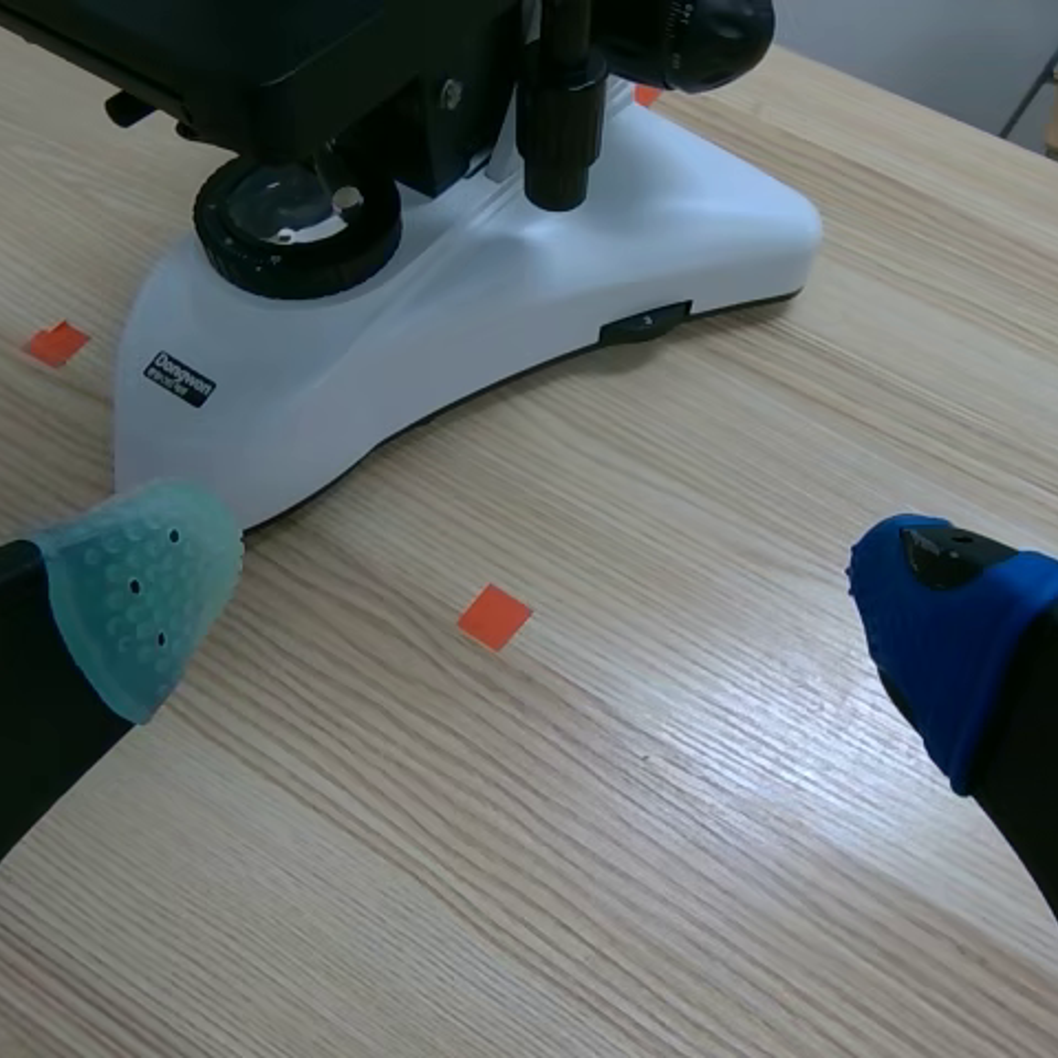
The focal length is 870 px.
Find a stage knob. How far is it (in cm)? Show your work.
Pixel: (563, 122)
Endpoints: (516, 102), (604, 108)
Size in pixels = √((604 − 516)² + (108 − 102)²) = 88 px
Actual size ≈ 2.6 cm
Distance from the camera = focal length × actual size ÷ size in pixels = 870 × 2.6 ÷ 88 = 25.7 cm
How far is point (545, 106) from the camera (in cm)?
25.1
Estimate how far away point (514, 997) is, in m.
0.243
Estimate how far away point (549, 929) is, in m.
0.252
